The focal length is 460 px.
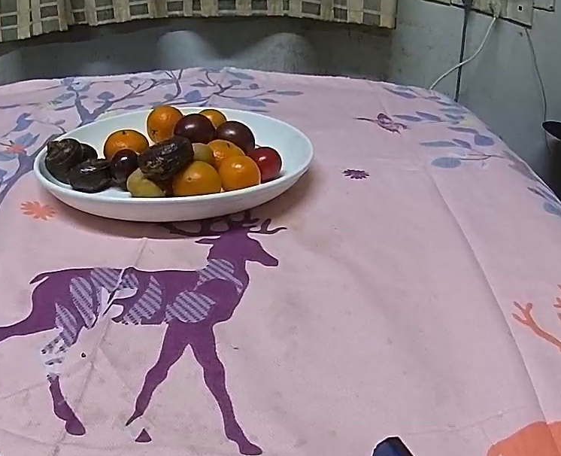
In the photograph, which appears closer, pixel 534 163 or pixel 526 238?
pixel 526 238

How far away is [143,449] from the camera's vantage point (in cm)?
18.0

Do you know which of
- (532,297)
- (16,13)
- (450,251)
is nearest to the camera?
(532,297)

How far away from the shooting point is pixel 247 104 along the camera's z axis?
25.07 inches

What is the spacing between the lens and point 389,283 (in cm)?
30.1

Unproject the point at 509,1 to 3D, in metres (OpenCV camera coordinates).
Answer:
(0.661, -0.649, 1.074)

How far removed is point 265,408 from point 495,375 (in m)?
0.132

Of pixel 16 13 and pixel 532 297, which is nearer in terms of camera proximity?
pixel 532 297

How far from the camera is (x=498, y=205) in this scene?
40.7cm

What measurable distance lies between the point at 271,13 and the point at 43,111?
68.4 cm

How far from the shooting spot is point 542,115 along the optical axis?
1211 millimetres

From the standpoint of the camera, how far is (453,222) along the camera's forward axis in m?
0.376

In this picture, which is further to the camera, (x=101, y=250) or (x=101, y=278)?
(x=101, y=250)

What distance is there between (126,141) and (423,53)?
3.285 feet

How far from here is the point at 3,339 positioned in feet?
0.761

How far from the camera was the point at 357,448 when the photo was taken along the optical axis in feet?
0.623

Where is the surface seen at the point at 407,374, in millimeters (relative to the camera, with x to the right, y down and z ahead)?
(70, 74, 232)

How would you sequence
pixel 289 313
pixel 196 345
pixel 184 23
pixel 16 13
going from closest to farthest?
pixel 196 345 → pixel 289 313 → pixel 16 13 → pixel 184 23

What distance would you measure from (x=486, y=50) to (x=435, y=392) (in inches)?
47.44

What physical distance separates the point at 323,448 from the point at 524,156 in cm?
135.5

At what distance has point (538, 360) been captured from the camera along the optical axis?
0.243 meters

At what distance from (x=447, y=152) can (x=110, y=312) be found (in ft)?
1.377

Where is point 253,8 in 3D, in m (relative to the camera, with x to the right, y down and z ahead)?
(-0.043, -0.548, 1.065)
